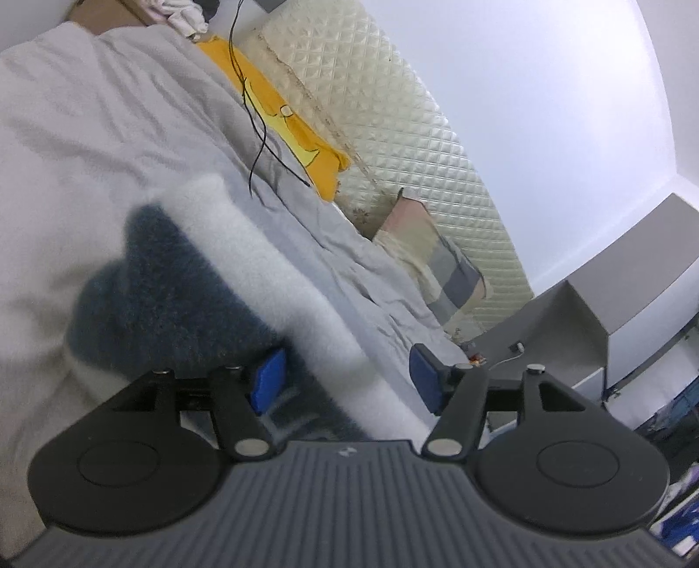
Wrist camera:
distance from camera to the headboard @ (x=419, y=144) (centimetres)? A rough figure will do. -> It's about 113 cm away.
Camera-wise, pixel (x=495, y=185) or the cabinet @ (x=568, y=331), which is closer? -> Should be pixel (x=495, y=185).
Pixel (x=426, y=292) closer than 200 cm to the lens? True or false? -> true
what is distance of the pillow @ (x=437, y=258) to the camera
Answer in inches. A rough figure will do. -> Somewhere near 49 in.
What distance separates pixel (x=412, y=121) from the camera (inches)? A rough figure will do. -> Depth: 43 in.
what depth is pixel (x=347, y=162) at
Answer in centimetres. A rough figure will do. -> 110 cm from the camera.
